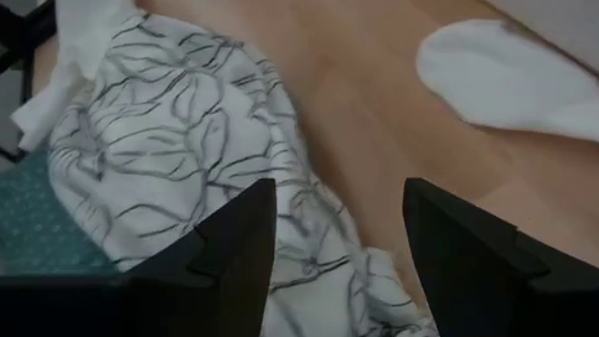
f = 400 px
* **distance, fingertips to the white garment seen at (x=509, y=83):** 21.4 cm.
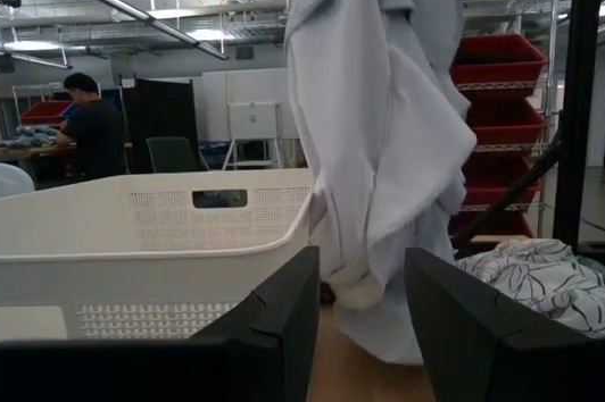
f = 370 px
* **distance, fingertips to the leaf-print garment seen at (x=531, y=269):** 30.9 cm.
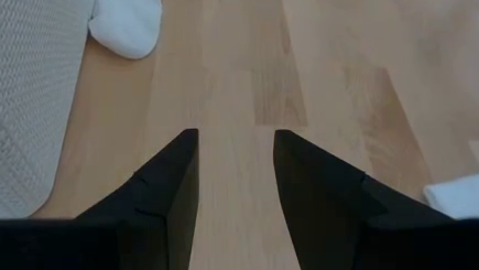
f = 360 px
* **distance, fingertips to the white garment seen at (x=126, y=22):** 24.9 cm.
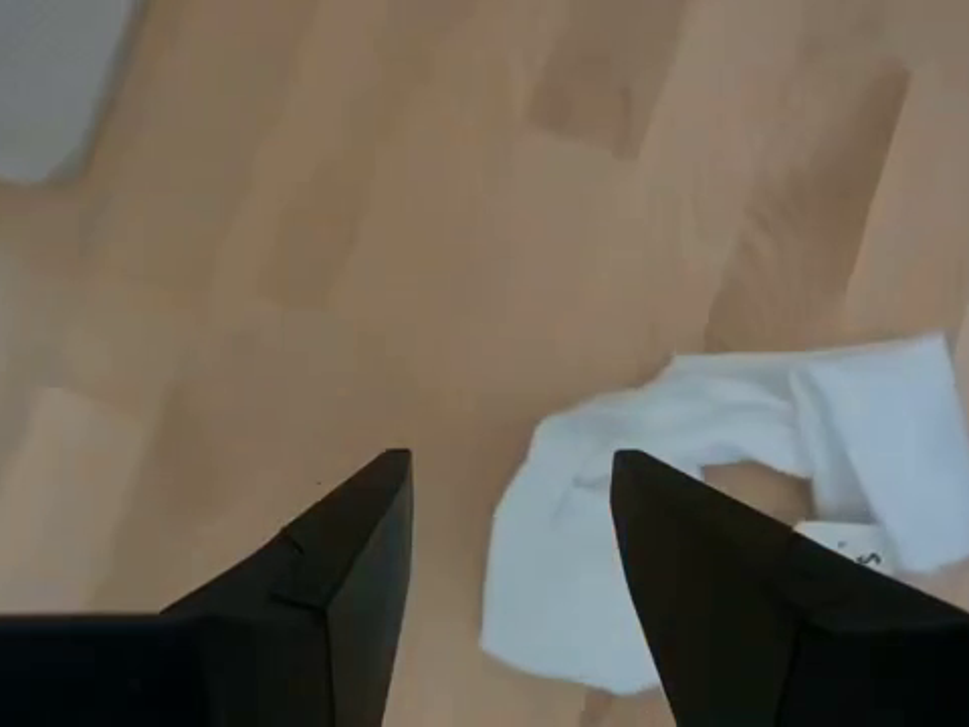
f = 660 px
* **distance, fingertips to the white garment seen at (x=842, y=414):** 16.5 cm.
